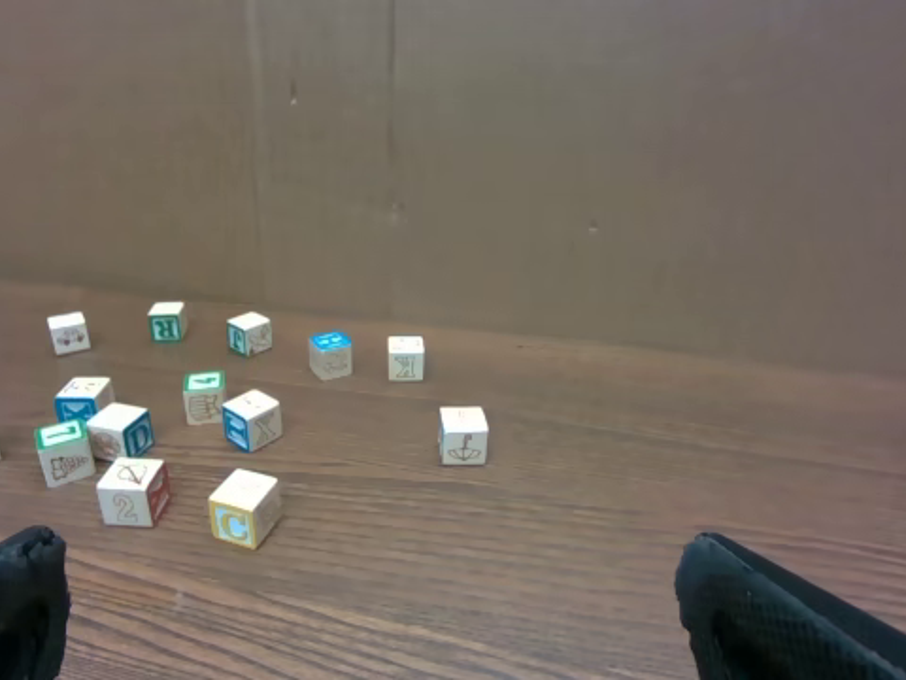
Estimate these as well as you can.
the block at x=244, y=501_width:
4.2 centimetres
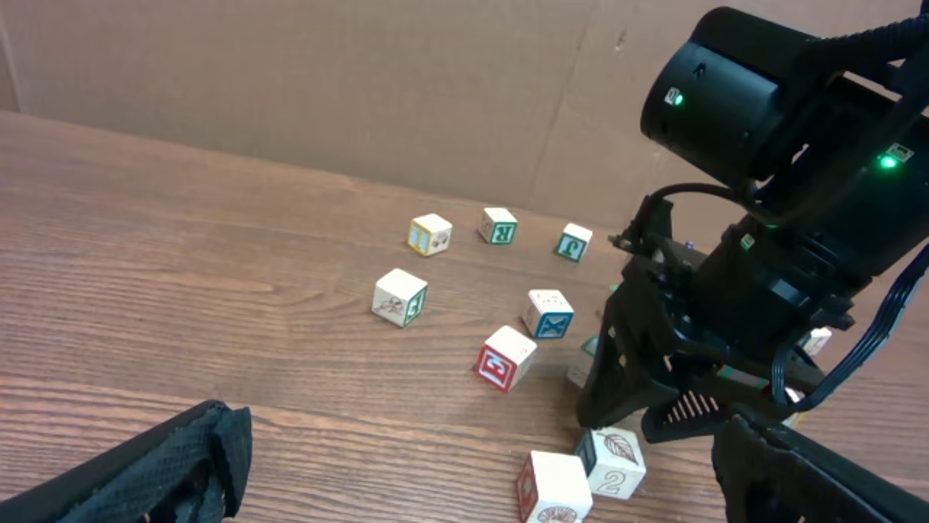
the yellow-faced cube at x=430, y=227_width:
4.1 centimetres
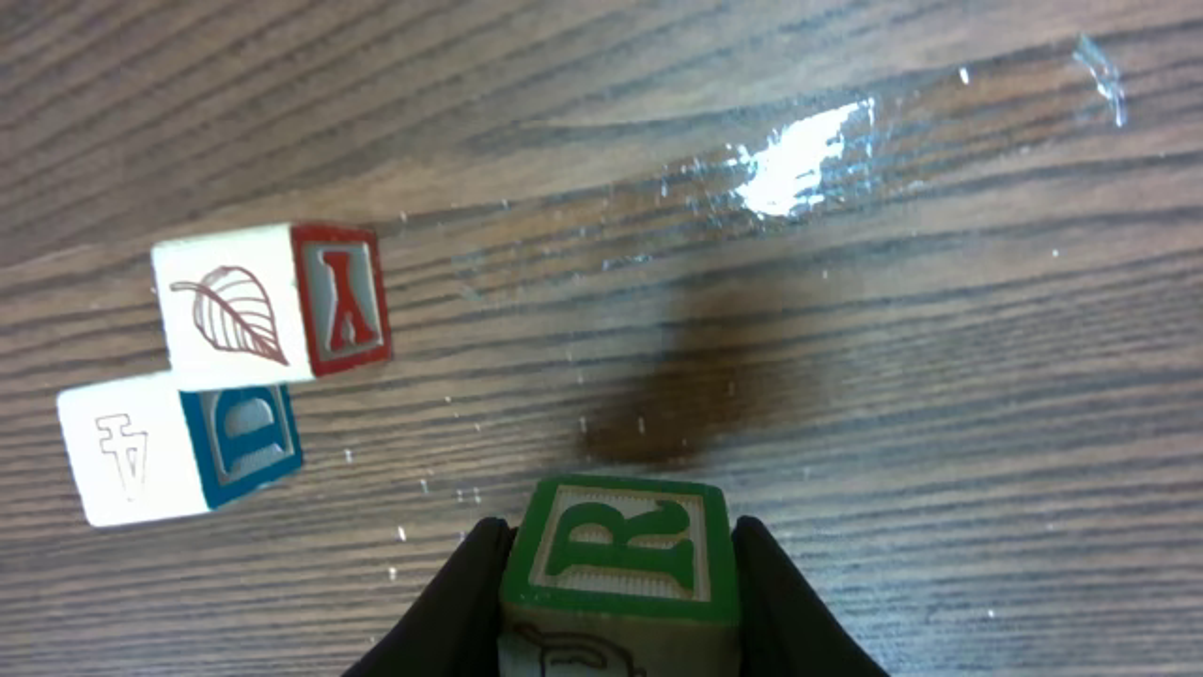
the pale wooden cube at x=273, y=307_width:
2.8 centimetres
